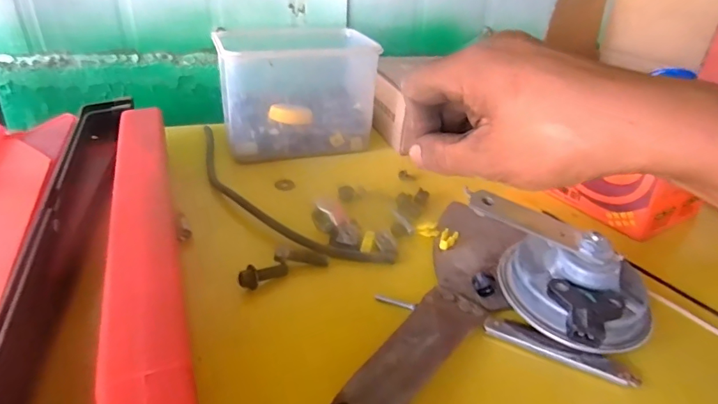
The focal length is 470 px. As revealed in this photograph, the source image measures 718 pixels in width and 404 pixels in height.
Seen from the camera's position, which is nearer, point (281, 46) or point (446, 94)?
point (446, 94)

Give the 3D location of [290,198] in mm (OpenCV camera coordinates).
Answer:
(-58, -4, 398)

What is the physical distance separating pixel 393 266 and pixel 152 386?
0.601 feet

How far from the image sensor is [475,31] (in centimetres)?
62.1

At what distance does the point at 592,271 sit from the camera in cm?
27.7

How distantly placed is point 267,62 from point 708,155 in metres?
0.329

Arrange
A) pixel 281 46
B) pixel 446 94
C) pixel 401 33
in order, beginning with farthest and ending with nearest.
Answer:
pixel 401 33 → pixel 281 46 → pixel 446 94

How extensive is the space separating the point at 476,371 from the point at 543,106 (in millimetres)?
143

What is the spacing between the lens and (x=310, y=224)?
36.6 centimetres

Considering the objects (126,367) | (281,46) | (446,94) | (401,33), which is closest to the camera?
(126,367)

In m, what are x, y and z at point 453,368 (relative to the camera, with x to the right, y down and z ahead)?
(0.049, 0.086, 0.255)

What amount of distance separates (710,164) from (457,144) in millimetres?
106

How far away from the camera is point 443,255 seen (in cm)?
34.6

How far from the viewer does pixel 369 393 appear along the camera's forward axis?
0.225m

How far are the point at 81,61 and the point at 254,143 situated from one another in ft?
0.845

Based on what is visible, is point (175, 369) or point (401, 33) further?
point (401, 33)

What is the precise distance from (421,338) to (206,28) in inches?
17.77

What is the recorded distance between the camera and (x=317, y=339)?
280 mm

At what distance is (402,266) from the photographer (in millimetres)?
334

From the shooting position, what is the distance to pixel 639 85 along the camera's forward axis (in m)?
0.203

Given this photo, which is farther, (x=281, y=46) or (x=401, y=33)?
(x=401, y=33)

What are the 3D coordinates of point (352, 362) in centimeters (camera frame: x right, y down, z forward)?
(-0.4, 8.7, 26.7)

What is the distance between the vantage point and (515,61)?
0.708 feet
